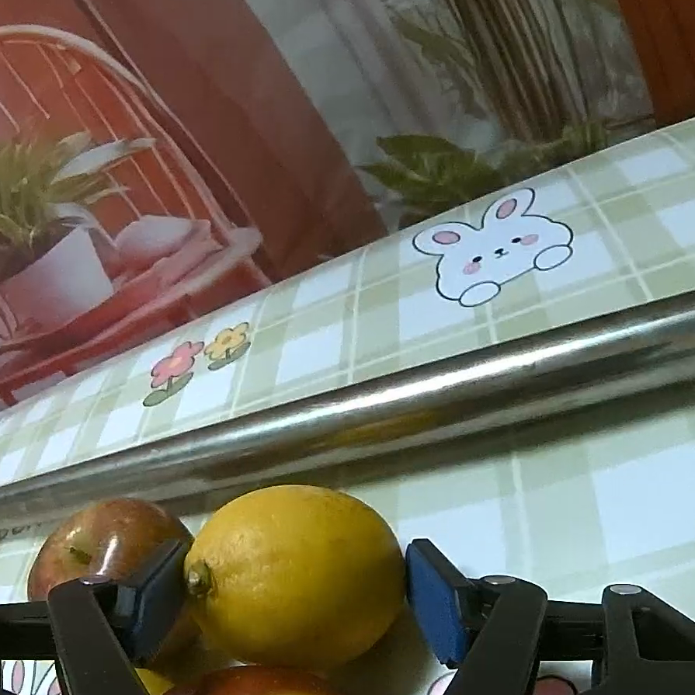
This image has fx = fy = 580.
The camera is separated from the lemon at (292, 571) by 12.5cm.
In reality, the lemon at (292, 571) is 5.2cm wide.
